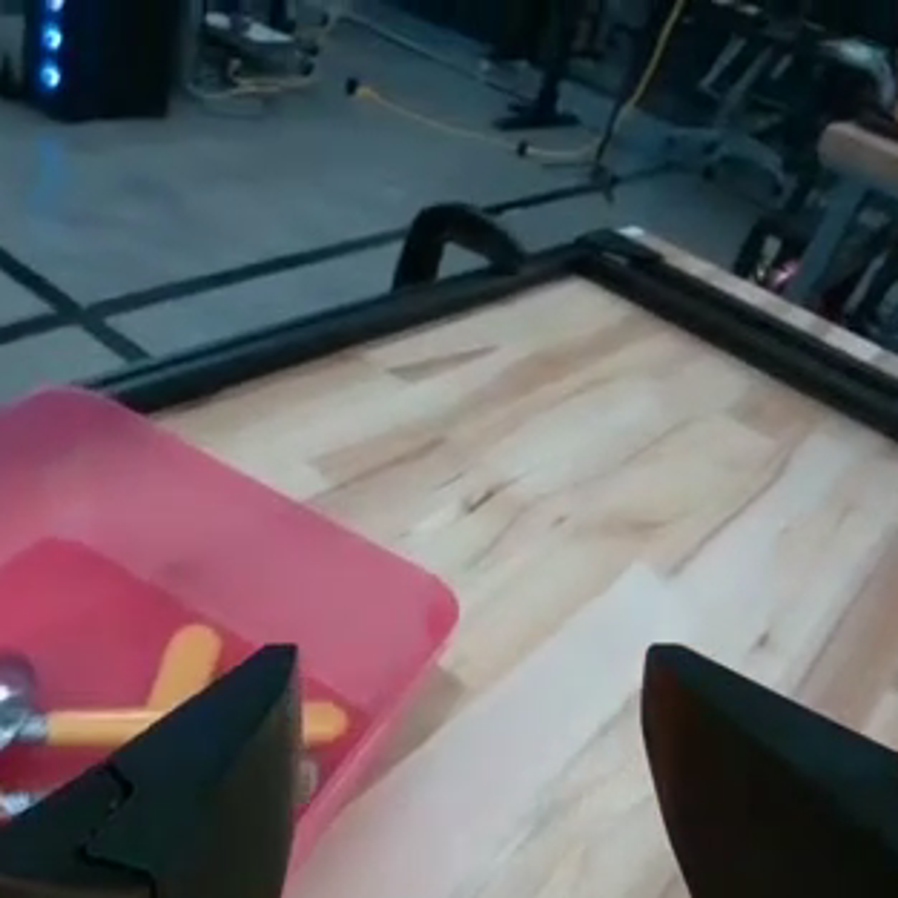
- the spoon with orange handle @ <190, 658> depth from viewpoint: 329 mm.
